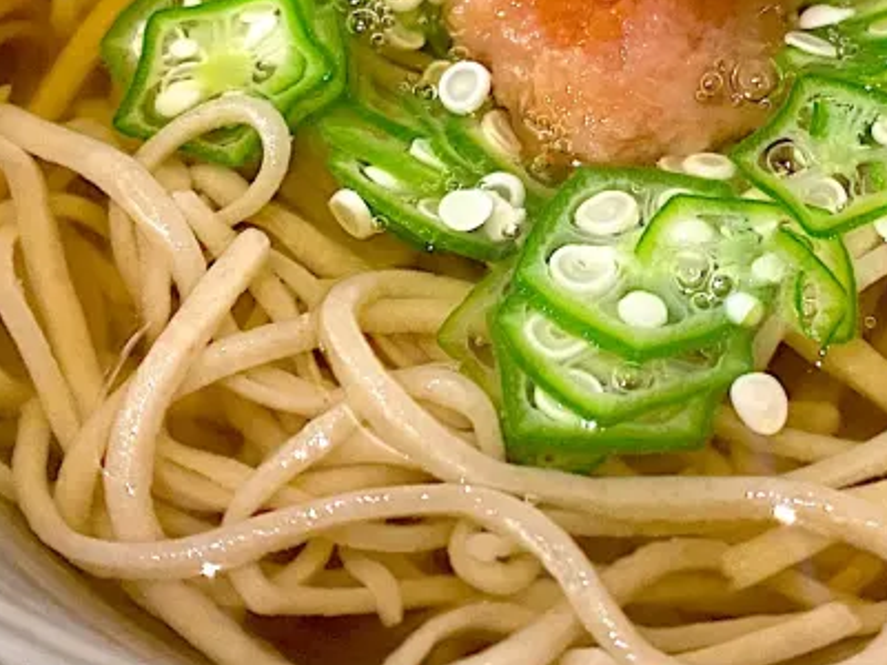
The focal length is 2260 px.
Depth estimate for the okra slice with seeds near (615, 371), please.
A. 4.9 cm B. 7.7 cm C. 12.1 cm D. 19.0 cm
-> D
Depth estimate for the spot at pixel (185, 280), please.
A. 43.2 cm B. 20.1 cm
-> B
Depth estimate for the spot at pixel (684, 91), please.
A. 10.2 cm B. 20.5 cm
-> B
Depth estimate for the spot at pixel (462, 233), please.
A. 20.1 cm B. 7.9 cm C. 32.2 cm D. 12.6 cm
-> A
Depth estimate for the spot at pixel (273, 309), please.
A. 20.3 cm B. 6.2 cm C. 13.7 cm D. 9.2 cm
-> A
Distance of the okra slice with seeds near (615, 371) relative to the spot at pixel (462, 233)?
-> 2.1 cm.
